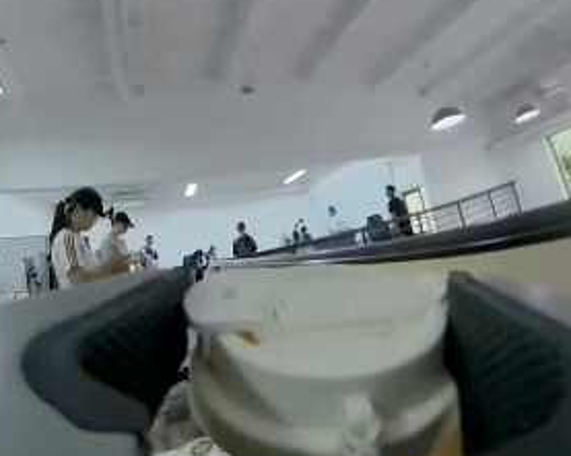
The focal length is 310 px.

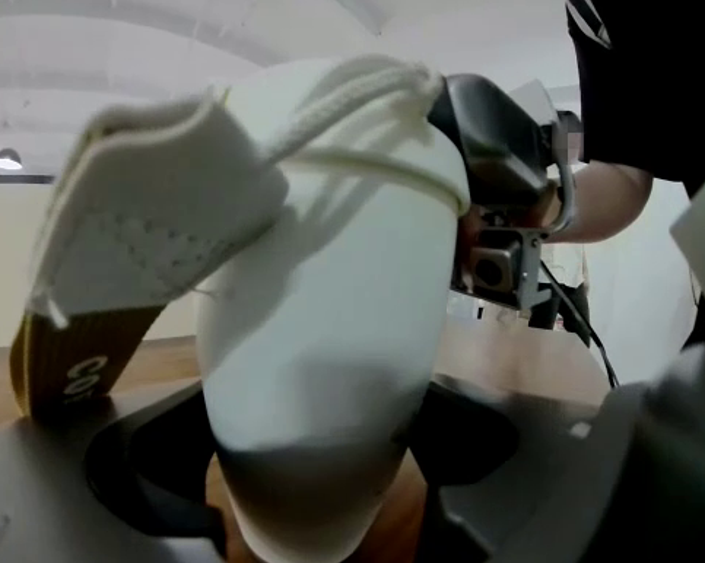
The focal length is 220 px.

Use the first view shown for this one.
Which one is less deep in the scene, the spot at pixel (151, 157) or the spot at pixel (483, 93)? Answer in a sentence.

Depth-wise, of the spot at pixel (151, 157) and the spot at pixel (483, 93), the nearer is the spot at pixel (151, 157).

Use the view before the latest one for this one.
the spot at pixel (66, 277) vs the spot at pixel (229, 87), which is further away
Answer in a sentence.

Of the spot at pixel (66, 277) and the spot at pixel (229, 87), the more remote from the camera is the spot at pixel (229, 87).

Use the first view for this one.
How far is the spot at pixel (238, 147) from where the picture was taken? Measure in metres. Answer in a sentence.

From where the picture was taken, the spot at pixel (238, 147) is about 4.11 m away.

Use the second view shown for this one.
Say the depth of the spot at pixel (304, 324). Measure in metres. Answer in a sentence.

Seen from the camera, the spot at pixel (304, 324) lies at a depth of 0.06 m.

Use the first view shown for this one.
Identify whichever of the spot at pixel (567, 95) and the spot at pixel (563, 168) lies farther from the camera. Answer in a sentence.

Of the spot at pixel (567, 95) and the spot at pixel (563, 168), the one with the larger depth is the spot at pixel (563, 168).

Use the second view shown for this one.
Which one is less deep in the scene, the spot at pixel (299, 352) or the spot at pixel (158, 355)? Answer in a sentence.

Of the two, the spot at pixel (299, 352) and the spot at pixel (158, 355), the one nearest the camera is the spot at pixel (299, 352).

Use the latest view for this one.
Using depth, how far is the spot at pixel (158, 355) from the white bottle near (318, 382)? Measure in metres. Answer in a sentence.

Taking depth into account, the spot at pixel (158, 355) and the white bottle near (318, 382) are 0.34 m apart.

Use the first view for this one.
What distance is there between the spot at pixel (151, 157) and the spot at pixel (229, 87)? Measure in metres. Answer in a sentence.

Between the spot at pixel (151, 157) and the spot at pixel (229, 87), the distance is 1.47 m.

